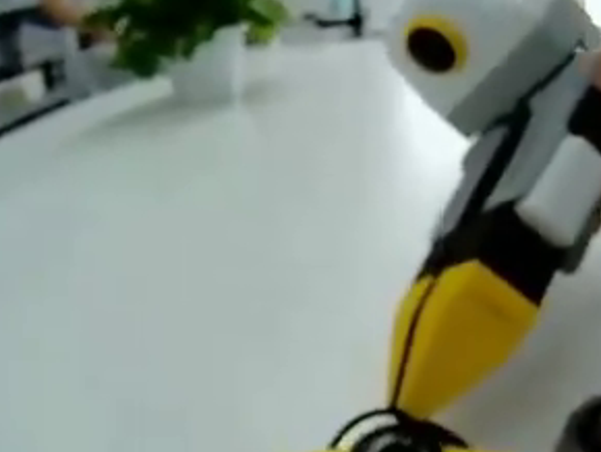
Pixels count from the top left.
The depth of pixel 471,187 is 17 centimeters.
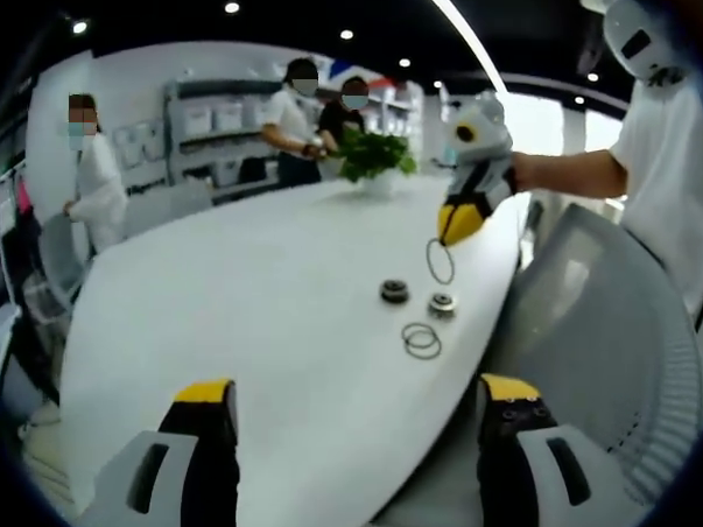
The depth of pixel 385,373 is 24 centimeters.
